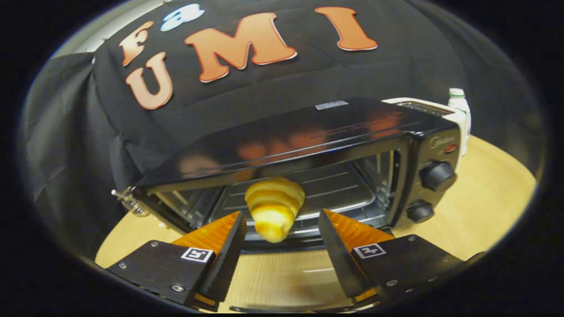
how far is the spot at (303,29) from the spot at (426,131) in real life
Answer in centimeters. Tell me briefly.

roughly 59.2 cm

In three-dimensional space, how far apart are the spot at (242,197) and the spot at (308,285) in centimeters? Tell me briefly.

Close to 21.8 cm.

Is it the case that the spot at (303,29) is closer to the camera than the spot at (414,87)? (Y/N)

Y.

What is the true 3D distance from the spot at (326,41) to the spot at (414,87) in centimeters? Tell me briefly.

Estimated: 41.6 cm.

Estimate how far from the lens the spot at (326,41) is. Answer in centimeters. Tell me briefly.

48.1 cm, roughly.

